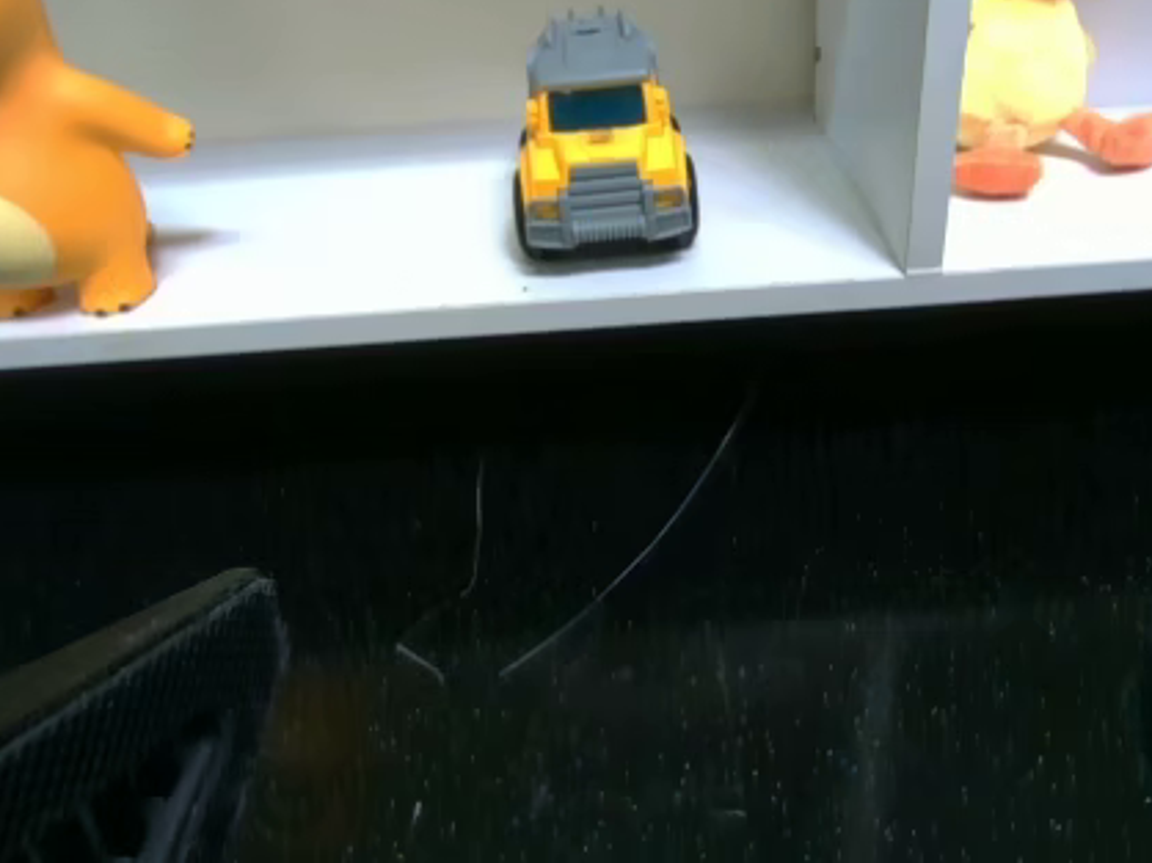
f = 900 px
[request] From the camera's view, the space between the round orange toy and the toy truck lies on which side of the round orange toy, right or left? Format: JSON
[reply] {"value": "right"}
[request] Going to the round orange toy after the toy truck, would the gripper head right or left? Format: JSON
[reply] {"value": "left"}
